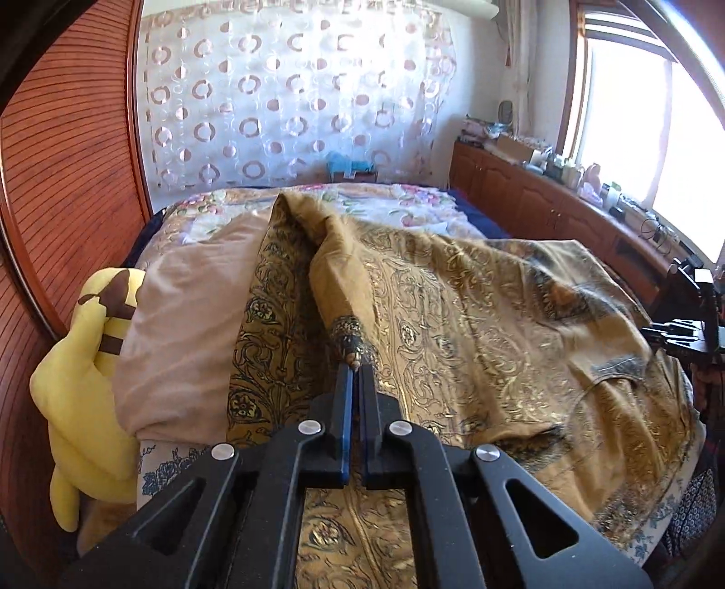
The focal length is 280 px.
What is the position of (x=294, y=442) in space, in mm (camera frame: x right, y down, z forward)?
(-17, 38, 70)

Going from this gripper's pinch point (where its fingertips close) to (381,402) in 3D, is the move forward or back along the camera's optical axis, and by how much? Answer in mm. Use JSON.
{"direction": "back", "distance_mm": 38}

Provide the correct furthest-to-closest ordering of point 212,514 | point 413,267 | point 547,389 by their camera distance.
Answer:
point 413,267, point 547,389, point 212,514

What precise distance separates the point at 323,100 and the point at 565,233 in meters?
1.666

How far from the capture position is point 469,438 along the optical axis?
0.161m

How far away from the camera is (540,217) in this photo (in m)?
1.295

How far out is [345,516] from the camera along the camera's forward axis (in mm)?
117

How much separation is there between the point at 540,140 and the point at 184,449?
7.615 ft

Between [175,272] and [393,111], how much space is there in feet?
6.434

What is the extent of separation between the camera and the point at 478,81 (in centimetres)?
150.7

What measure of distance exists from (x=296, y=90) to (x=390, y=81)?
2.078 ft

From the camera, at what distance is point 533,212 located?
4.385 ft

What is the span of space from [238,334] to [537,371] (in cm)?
24.4

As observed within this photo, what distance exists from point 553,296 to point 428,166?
202.8cm

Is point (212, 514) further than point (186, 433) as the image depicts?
No

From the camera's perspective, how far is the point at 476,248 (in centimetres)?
28.4

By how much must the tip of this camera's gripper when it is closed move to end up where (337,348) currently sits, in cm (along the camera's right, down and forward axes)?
(-0.8, -1.5, 0.0)

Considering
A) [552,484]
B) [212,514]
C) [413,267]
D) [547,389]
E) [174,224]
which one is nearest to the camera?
[212,514]

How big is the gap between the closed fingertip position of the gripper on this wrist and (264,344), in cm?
7.2

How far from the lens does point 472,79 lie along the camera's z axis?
4.902 ft

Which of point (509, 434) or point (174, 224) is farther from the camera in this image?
point (174, 224)

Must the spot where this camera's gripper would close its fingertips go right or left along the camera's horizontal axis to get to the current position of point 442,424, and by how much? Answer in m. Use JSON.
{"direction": "right", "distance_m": 0.057}

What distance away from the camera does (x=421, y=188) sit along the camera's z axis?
1.321 m

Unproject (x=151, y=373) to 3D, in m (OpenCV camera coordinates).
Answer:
(-0.143, 0.047, 0.155)

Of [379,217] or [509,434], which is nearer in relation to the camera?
[509,434]

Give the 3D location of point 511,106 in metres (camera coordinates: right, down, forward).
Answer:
(1.214, -1.545, 1.510)

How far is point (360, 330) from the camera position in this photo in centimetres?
13.8
